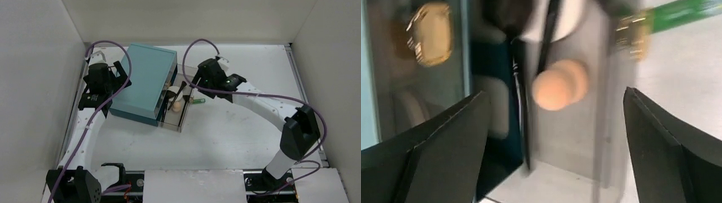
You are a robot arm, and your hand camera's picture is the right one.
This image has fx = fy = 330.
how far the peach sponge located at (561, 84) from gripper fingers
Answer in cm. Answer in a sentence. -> The gap between the jaw tips and the peach sponge located at (561, 84) is about 11.7 centimetres.
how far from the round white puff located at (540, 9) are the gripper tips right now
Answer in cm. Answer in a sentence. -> The gap from the gripper tips to the round white puff located at (540, 9) is around 15.7 centimetres.
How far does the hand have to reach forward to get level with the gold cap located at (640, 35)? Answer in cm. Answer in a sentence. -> The fingertips would draw even with the gold cap located at (640, 35) after a forward move of 7.7 centimetres.
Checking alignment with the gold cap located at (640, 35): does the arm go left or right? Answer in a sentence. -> For alignment with the gold cap located at (640, 35), the direction of travel is right.
